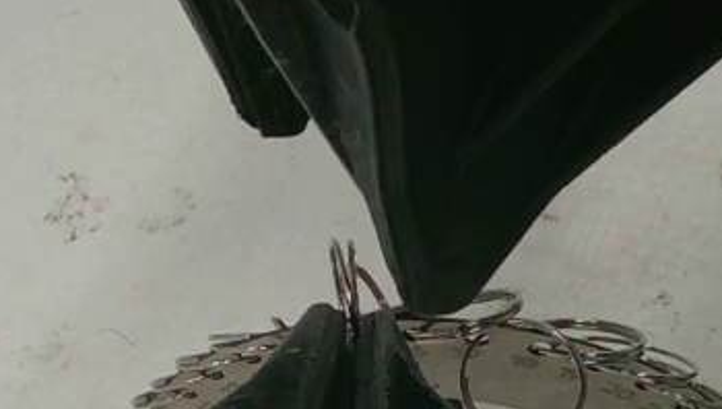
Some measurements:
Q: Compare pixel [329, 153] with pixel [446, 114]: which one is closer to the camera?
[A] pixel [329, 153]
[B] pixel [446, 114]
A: [B] pixel [446, 114]
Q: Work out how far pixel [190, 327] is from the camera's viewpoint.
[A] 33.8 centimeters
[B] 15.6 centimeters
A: [A] 33.8 centimeters
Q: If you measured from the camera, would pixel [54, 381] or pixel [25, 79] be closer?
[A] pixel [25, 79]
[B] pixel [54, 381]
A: [B] pixel [54, 381]
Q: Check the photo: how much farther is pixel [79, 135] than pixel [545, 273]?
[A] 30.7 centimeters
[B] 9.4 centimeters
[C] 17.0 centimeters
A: [B] 9.4 centimeters
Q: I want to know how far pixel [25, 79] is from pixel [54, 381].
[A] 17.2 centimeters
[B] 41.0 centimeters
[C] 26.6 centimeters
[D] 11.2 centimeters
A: [A] 17.2 centimeters
